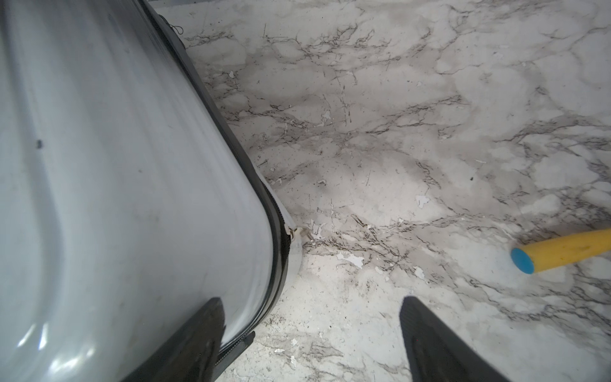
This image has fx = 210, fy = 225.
### How far is the fingertip position from the yellow handle at pixel (550, 253)? No need to be exact.
10 in.

